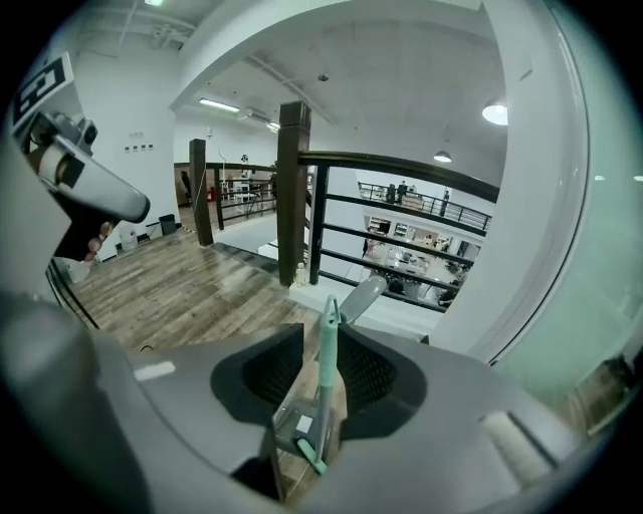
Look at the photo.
Q1. distance camera the grey handle at [362, 298]
No need to be exact.
A1. 183 mm

Q2. Checking: how far is point [227, 329] from the grey handle at [362, 298]? No need to be exact.
A2. 967 mm

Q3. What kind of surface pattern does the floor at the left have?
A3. The floor has a wood-grain plank pattern.

Q4. If I'm looking through this camera, how far away is point [215, 253]? No need to be exact.
A4. 1560 mm

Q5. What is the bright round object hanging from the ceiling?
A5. It is a ceiling lamp.

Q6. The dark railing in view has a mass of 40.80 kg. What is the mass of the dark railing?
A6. The dark railing has a mass of 40.80 kg.

Q7. What's the distance to point [227, 329] from the camera position? No need to be exact.
A7. 780 mm

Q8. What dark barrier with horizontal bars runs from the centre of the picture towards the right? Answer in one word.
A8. Railing

